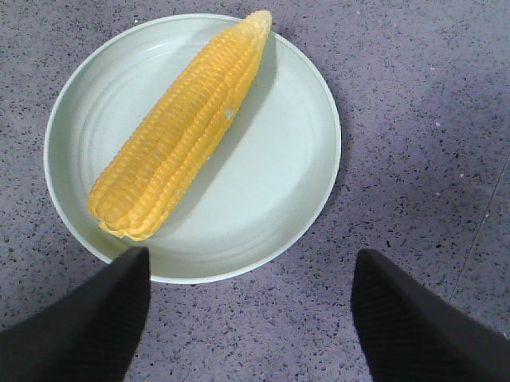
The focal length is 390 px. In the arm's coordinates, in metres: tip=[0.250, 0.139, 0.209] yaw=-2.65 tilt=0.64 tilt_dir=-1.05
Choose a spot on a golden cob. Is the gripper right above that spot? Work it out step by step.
Golden cob: pixel (135, 194)
Going straight down, the gripper lands at: (253, 281)
Gap right in the picture ≈ -0.068 m
Gap up in the picture ≈ 0.047 m
Picture right, in the arm's axes = (cos(yaw), sin(yaw)) = (cos(-2.65), sin(-2.65)) = (-0.882, -0.472)
Picture up, in the arm's axes = (-sin(yaw), cos(yaw)) = (0.472, -0.882)
Move = gap right × picture right + gap up × picture up = -0.068 × (-0.882, -0.472) + 0.047 × (0.472, -0.882) = (0.082, -0.009) m
Target = tip + move = (0.250, 0.139) + (0.082, -0.009) = (0.332, 0.130) m
Length of the move = √(0.082² + (-0.009)²) = 0.082 m
Lined up (within 0.02 m)? 0.082 ≥ 0.02, so no
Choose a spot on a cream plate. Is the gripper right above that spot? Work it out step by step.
Cream plate: pixel (259, 192)
Going straight down, the gripper lands at: (253, 281)
Gap right in the picture ≈ 0.003 m
Gap up in the picture ≈ 0.059 m
Picture right, in the arm's axes = (cos(yaw), sin(yaw)) = (cos(-2.65), sin(-2.65)) = (-0.882, -0.472)
Picture up, in the arm's axes = (-sin(yaw), cos(yaw)) = (0.472, -0.882)
Move = gap right × picture right + gap up × picture up = 0.003 × (-0.882, -0.472) + 0.059 × (0.472, -0.882) = (0.025, -0.053) m
Target = tip + move = (0.250, 0.139) + (0.025, -0.053) = (0.275, 0.086) m
Length of the move = √(0.025² + (-0.053)²) = 0.059 m
Lined up (within 0.02 m)? 0.059 ≥ 0.02, so no
